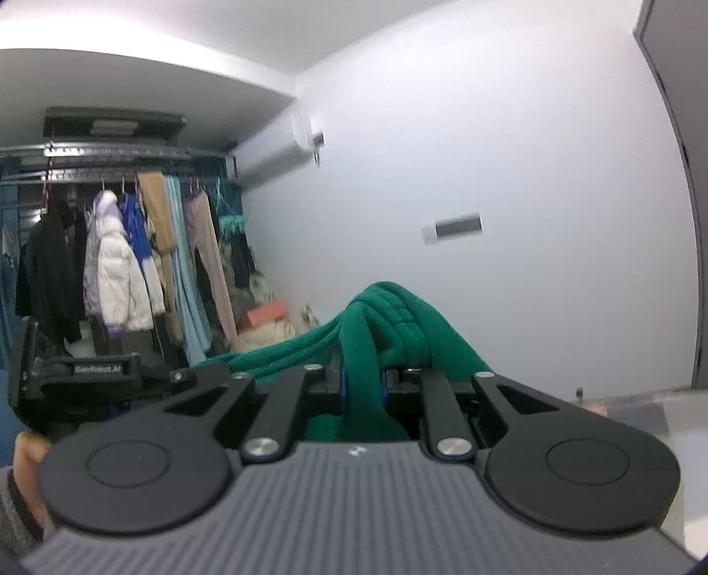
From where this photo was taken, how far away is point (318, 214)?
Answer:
2.18 m
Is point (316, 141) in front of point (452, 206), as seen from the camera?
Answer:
no
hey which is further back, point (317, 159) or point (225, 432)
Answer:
point (317, 159)
